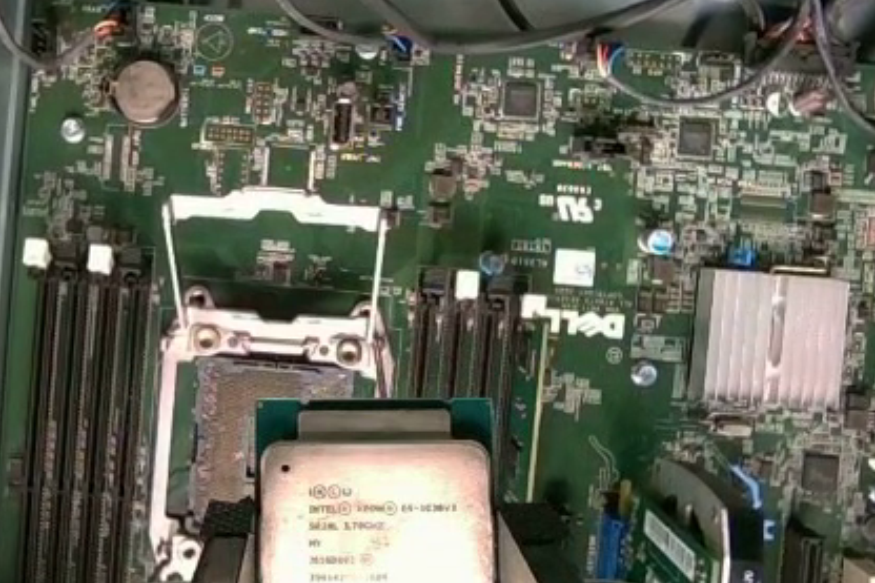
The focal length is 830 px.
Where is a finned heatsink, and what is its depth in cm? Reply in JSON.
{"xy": [766, 331], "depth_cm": 26.2}
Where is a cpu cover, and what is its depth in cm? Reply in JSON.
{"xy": [276, 207], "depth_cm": 27.4}
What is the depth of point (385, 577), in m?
0.148
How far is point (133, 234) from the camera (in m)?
0.275
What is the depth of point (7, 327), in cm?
27.6
